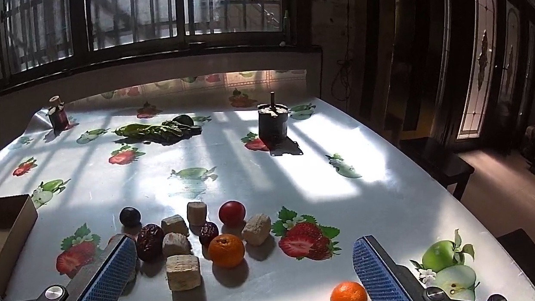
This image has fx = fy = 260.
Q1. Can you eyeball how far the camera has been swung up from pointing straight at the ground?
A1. ~63 degrees

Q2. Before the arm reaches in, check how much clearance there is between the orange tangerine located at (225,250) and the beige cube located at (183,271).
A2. ~1.7cm

